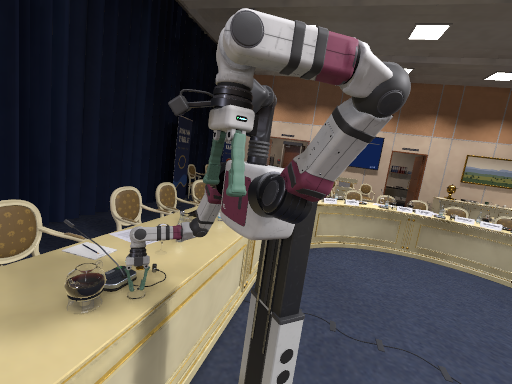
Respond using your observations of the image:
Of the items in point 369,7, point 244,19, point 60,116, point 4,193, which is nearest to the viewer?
point 244,19

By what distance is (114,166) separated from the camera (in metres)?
4.71

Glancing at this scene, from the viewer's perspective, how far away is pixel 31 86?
3.24 m

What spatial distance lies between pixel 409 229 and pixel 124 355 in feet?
15.35

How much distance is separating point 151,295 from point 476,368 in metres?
2.50

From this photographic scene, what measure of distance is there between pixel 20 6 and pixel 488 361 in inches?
231.86

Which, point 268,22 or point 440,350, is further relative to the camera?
point 440,350

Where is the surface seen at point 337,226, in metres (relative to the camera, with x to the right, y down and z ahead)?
(1.393, 0.590, 4.413)

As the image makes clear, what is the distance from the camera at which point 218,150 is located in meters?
0.47

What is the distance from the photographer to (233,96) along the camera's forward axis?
0.39 meters

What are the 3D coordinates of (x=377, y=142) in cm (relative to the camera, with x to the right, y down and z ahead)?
(418.5, -170.5, 889.3)

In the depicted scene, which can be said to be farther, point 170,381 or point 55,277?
point 170,381

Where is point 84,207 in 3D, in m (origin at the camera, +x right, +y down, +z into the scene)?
(-2.838, 0.256, 4.271)

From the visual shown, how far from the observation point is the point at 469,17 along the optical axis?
4.76 metres

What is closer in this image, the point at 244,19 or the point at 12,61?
the point at 244,19

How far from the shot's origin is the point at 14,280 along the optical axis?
1036 mm

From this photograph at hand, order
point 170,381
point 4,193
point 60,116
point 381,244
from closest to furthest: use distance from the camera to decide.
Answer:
1. point 170,381
2. point 4,193
3. point 60,116
4. point 381,244

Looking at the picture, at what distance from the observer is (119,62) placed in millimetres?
4438

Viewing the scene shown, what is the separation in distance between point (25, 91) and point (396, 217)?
566.2 cm

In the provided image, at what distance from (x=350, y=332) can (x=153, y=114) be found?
5.25 metres

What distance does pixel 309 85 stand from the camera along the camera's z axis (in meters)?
9.39

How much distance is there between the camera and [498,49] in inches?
225.36

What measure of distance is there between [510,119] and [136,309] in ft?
36.28
